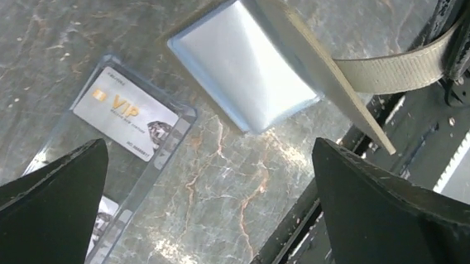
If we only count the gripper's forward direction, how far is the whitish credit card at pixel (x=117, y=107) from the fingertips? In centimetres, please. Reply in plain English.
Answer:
Something like 13.2 centimeters.
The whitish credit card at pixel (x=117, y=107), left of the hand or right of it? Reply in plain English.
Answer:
Hmm, left.
